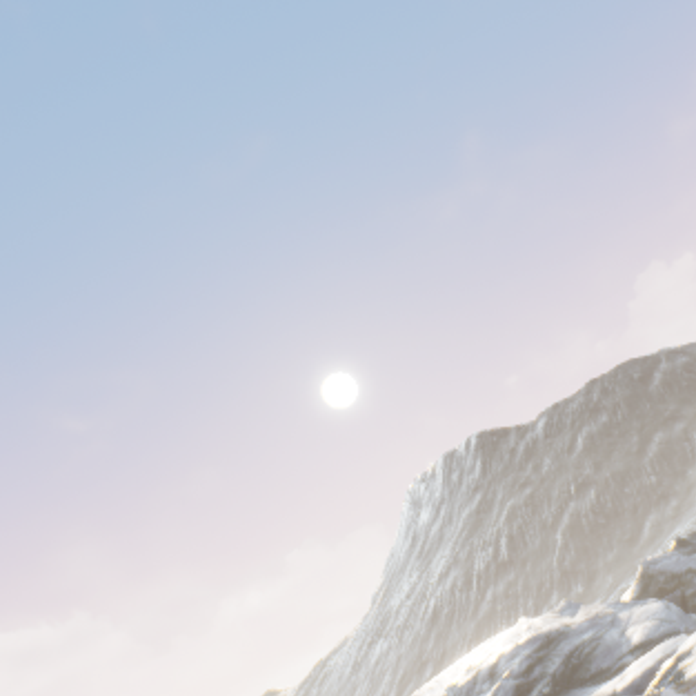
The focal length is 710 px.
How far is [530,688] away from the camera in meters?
31.5

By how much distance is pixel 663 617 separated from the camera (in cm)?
3289

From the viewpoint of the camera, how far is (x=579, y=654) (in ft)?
108

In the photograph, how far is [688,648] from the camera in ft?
84.2

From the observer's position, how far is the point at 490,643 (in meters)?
38.2
